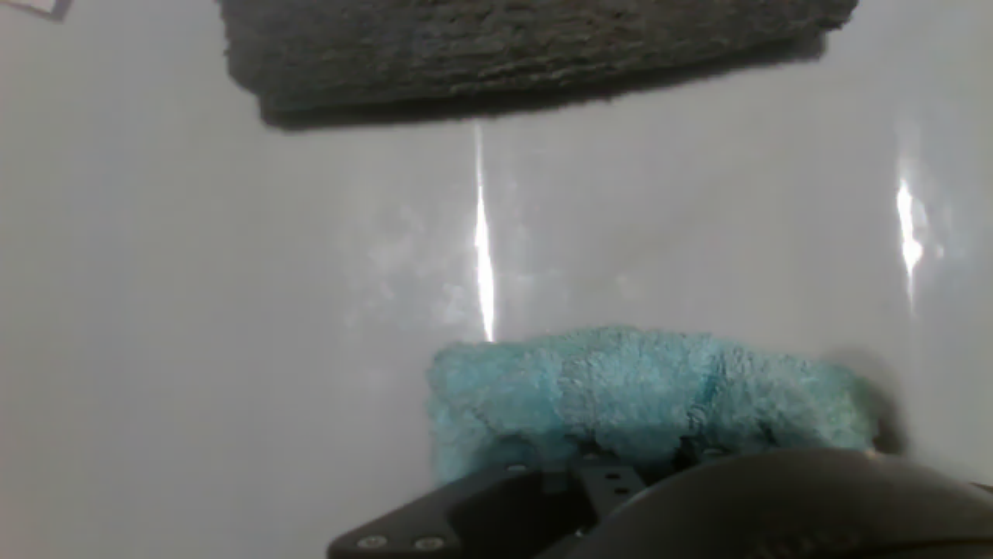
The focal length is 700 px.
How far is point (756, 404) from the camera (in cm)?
15.5
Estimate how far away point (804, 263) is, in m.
0.23
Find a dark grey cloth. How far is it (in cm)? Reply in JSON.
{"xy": [321, 53], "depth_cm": 20.2}
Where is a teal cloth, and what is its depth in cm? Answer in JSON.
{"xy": [622, 388], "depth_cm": 15.8}
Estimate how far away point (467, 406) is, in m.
0.17
